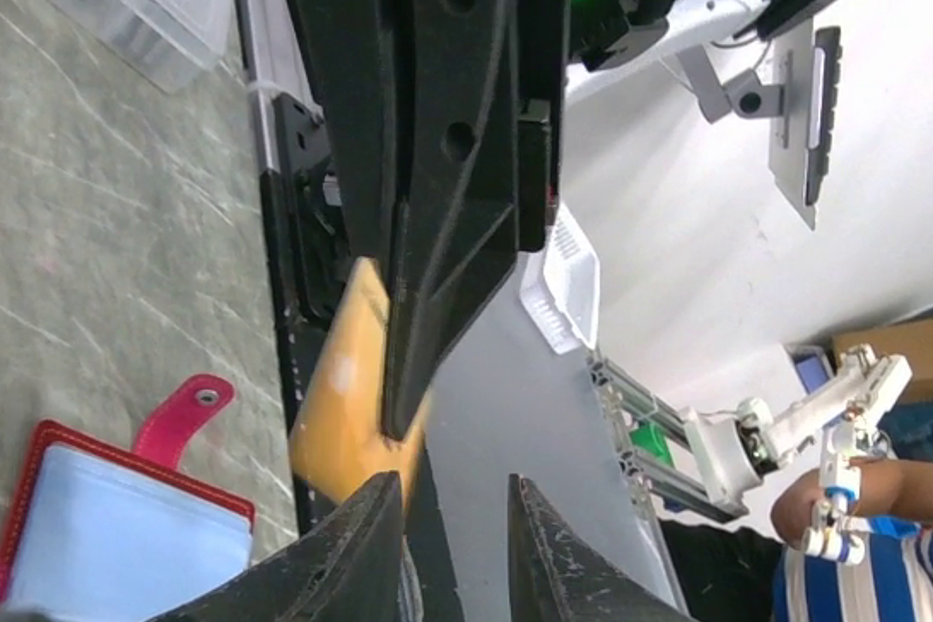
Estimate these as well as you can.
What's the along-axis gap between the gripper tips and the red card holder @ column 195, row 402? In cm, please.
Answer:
Around 11.7cm to go.
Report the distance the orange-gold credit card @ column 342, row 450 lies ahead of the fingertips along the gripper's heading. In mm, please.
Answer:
22mm or so.
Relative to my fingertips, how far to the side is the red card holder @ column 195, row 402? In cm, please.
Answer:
Approximately 11.8cm left.
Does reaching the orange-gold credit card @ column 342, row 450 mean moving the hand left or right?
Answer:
I'd say left.
